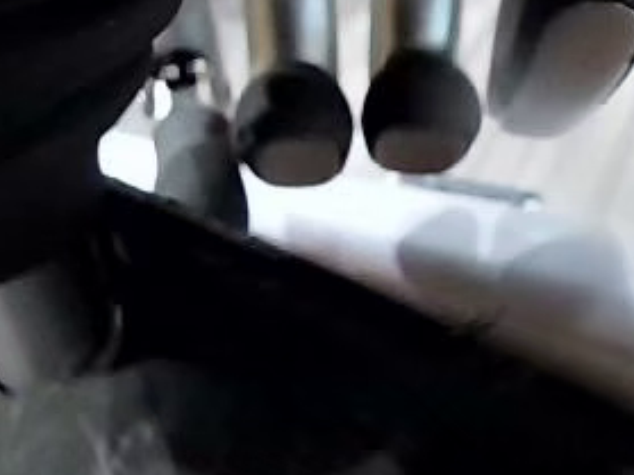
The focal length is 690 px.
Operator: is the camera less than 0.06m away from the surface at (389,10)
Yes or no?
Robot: No.
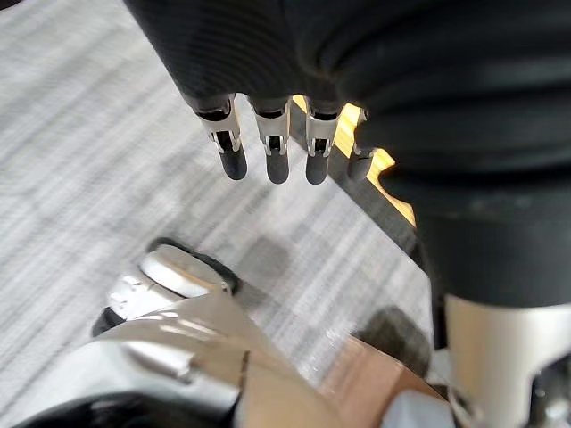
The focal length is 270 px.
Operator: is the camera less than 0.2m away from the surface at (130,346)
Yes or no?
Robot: Yes.
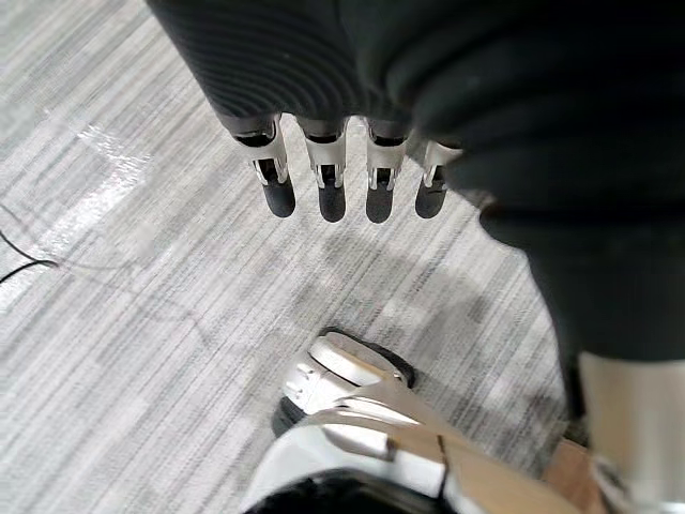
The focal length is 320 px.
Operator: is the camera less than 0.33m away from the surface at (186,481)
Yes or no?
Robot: No.
